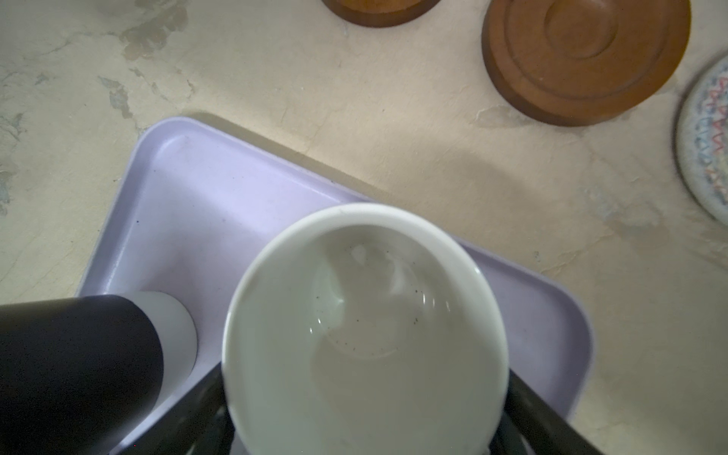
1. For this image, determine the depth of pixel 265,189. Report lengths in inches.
Roughly 6.9 inches from the viewpoint.
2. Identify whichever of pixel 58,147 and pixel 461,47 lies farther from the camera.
My answer is pixel 58,147.
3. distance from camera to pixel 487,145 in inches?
Around 6.4 inches.
